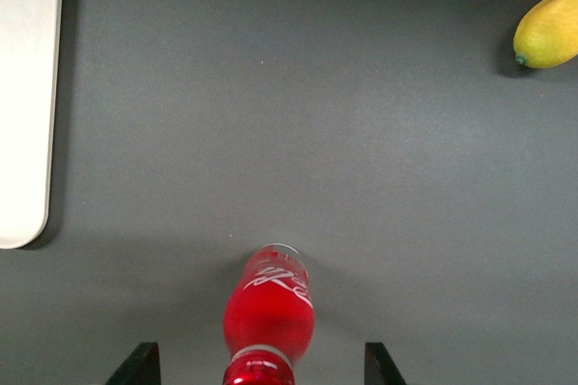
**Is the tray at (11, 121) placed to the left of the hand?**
Yes.

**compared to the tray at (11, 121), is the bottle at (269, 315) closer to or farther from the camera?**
Closer.

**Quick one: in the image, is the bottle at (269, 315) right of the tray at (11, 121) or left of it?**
Right.

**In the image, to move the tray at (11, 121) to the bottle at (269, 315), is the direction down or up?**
Down.

